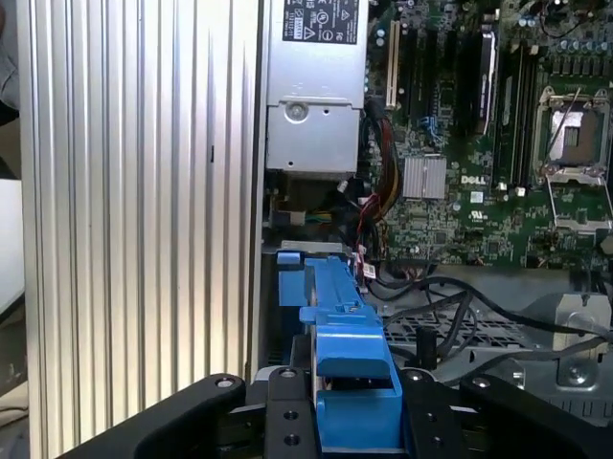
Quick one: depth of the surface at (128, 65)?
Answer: approximately 44 centimeters
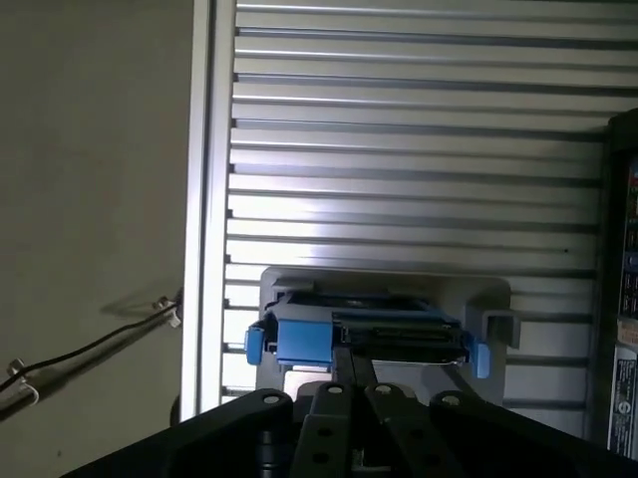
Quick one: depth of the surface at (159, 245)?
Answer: approximately 116 centimeters
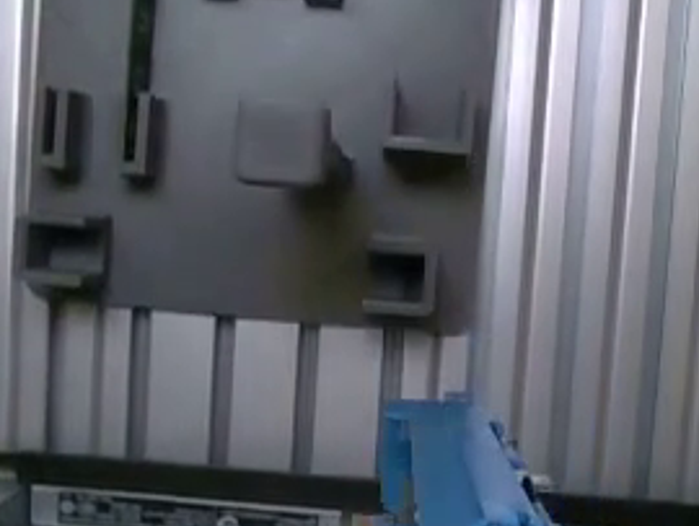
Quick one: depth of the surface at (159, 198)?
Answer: approximately 47 centimeters
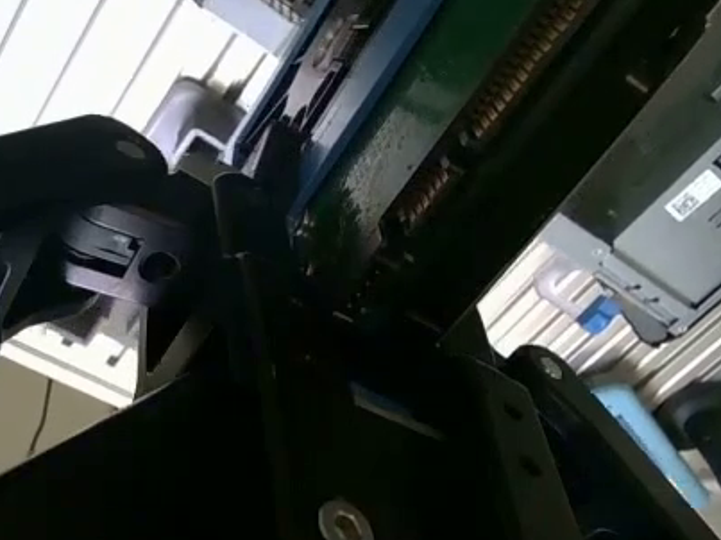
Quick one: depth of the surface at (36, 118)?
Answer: approximately 46 centimeters
